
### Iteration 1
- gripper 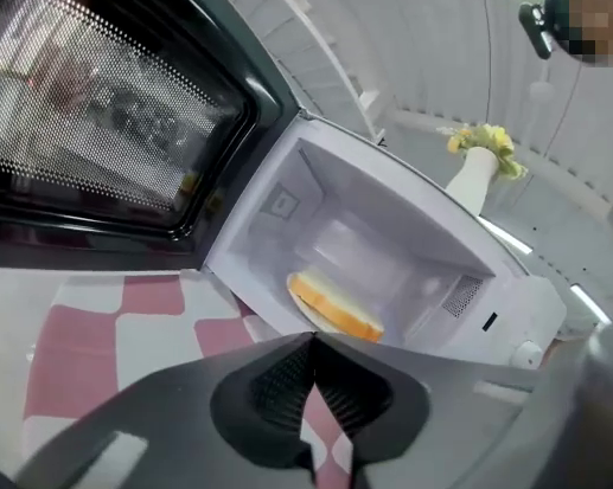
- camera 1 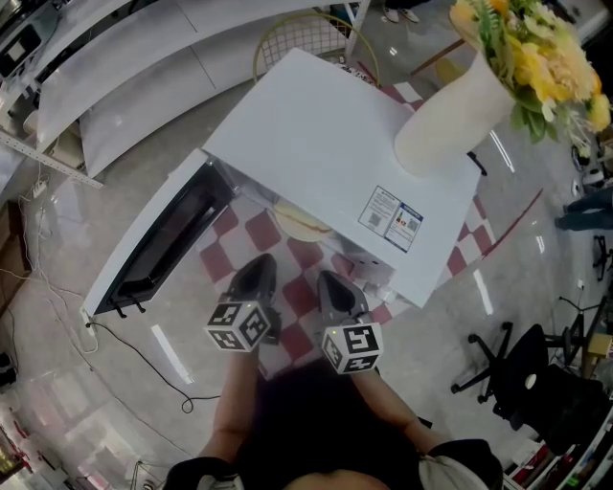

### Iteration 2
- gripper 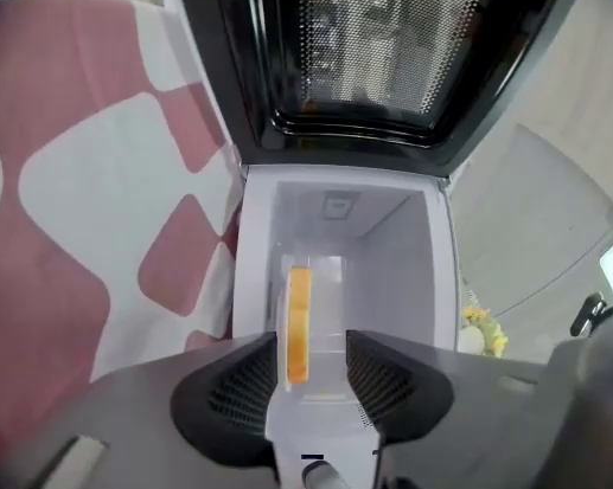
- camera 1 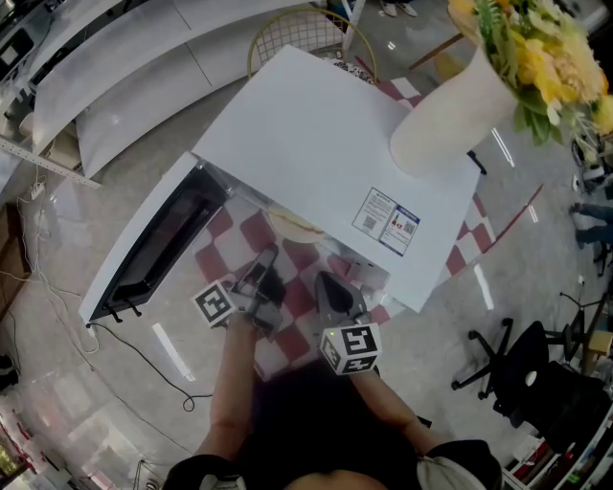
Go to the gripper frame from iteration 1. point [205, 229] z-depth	18.9 cm
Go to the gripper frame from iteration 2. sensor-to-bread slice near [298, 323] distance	15.5 cm
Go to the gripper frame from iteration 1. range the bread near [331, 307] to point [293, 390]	11.2 cm
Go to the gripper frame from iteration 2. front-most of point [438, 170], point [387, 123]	point [387, 123]
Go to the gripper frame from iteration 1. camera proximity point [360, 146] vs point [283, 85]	point [283, 85]
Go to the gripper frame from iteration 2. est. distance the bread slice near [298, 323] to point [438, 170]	21.4 cm
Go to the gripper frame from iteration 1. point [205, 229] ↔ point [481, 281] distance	32.3 cm
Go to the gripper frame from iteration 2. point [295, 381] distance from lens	15.1 cm
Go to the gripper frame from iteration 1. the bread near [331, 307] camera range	18.4 cm
